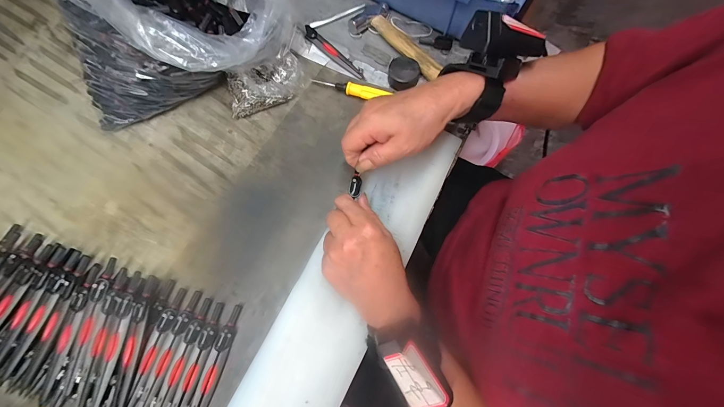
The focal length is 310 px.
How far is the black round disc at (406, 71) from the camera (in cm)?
39.0
